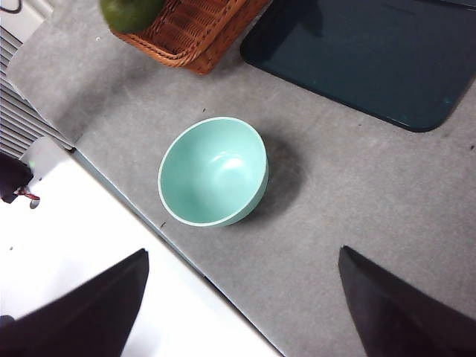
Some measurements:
To point right at the dark flat tray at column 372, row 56, I need to shift 144mm to the right and 62mm up.
The teal bowl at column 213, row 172 is positioned to the gripper's left.
The forward distance from the fingertips along the gripper's pointing direction to the dark flat tray is 296mm.
